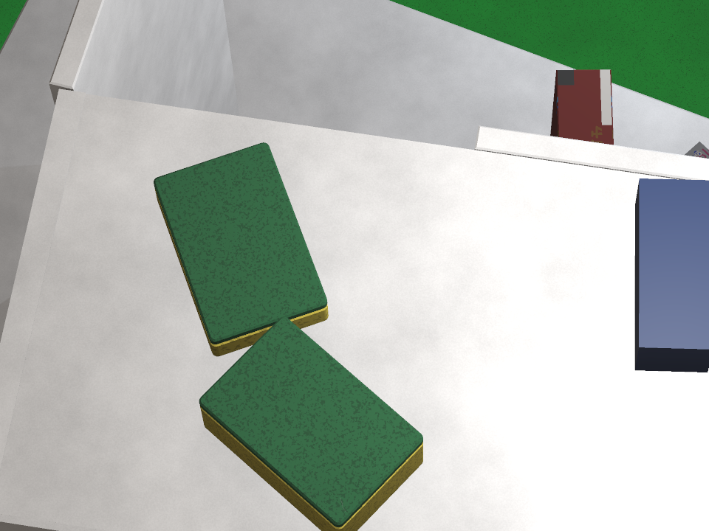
What is the depth separation between the surface at (x=453, y=343) and the surface at (x=553, y=116), the farther of the two?
=> About 1.7 feet
Tell me the distance from the camera to the block at (x=672, y=276).
=> About 4.9 feet
What's the distance to the sponge at (x=312, y=429) from the camera position?
=> About 4.8 feet
What's the depth to the surface at (x=78, y=357)?
=> About 5.0 feet
At what distance from the camera does the surface at (x=417, y=276) appear?
=> About 5.0 feet
How far into the scene is the surface at (x=506, y=428), counting from the camera?
=> About 4.9 feet
Find the depth of the surface at (x=33, y=361).
=> About 5.0 feet
